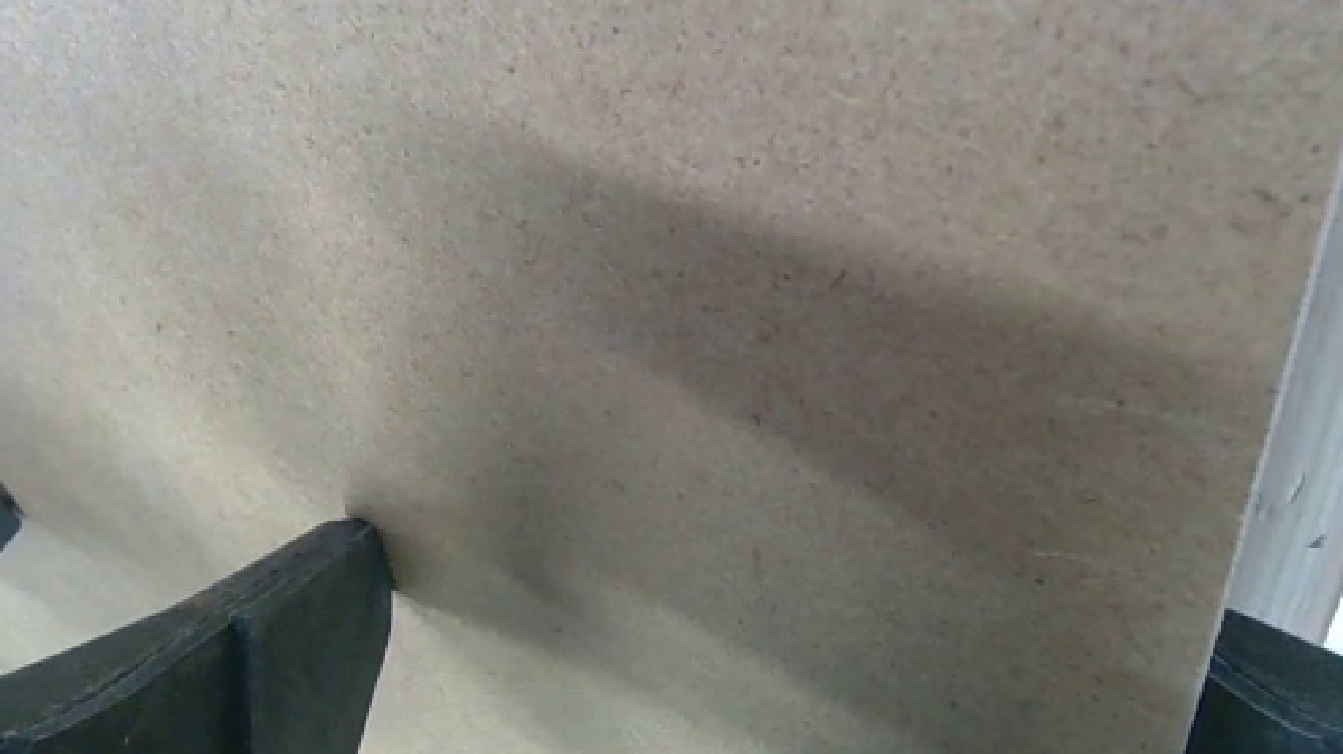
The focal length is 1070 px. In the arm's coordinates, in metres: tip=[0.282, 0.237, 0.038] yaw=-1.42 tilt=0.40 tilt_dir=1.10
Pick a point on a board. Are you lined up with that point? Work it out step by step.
Board: at (679, 153)
Going straight down, the gripper lands at: (696, 542)
Error right in the image ≈ 0.012 m
Error up in the image ≈ 0.072 m
Image right, in the arm's axes = (cos(yaw), sin(yaw)) = (cos(-1.42), sin(-1.42)) = (0.150, -0.989)
Image up, in the arm's axes = (-sin(yaw), cos(yaw)) = (0.989, 0.150)
Move = error right · image right + error up · image up = 0.012 · (0.150, -0.989) + 0.072 · (0.989, 0.150) = (0.073, -0.001) m
New position = tip + move = (0.282, 0.237) + (0.073, -0.001) = (0.355, 0.236) m
Distance to move = √(0.073² + (-0.001)²) = 0.073 m
Lined up (within 0.02 m)? 0.073 ≥ 0.02, so no
